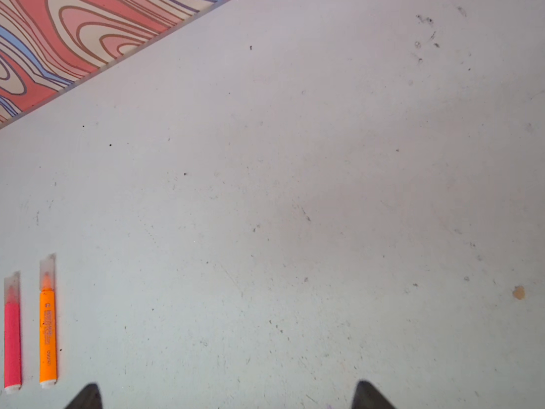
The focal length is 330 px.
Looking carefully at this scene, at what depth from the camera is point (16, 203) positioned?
0.447 metres

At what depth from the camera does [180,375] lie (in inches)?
10.98

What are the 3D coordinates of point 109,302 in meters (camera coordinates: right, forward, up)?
(-0.175, 0.330, -0.098)

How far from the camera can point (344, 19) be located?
1.171 feet

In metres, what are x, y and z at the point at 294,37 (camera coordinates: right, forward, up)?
(0.020, 0.372, 0.169)

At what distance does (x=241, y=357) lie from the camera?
0.881ft

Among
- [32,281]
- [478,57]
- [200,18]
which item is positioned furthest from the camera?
[200,18]

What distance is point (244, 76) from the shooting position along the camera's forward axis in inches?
14.83

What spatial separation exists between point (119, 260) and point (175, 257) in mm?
75

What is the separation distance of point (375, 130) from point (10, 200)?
51.5 centimetres

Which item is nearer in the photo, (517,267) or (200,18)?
(517,267)

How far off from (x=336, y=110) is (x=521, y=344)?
0.208 metres

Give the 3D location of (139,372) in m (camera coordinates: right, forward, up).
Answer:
(-0.125, 0.292, -0.147)

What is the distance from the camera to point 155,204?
14.00 inches

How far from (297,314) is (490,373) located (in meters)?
0.121

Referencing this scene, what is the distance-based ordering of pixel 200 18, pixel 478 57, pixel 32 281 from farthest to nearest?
pixel 200 18 → pixel 32 281 → pixel 478 57

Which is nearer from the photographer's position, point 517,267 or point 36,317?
point 517,267

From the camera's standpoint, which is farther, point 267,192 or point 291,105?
point 291,105

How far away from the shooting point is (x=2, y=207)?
45.6cm

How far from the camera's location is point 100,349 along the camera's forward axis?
0.313 meters

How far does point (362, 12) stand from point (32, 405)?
51.3 centimetres

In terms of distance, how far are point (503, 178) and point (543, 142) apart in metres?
0.033

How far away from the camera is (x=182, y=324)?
0.968 feet
